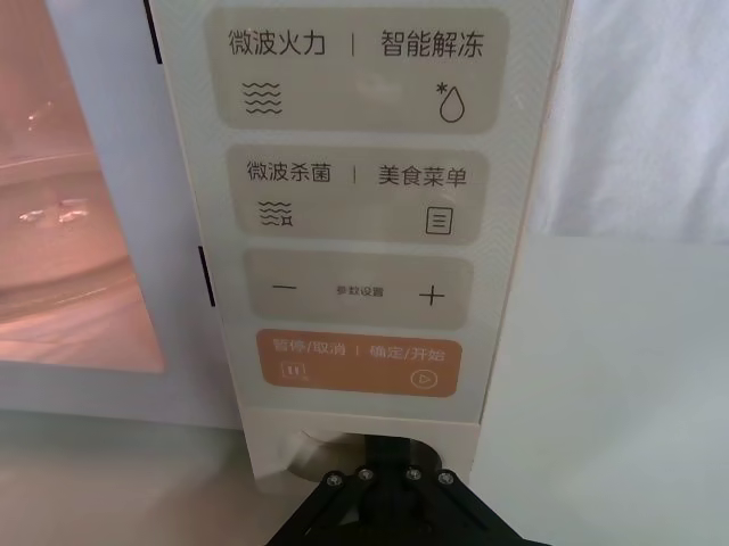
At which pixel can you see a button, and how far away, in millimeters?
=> column 305, row 456, 161 mm
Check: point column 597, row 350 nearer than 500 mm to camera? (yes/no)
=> Yes
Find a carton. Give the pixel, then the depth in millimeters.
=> Not found
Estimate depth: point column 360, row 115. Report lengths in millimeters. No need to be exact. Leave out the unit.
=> 93
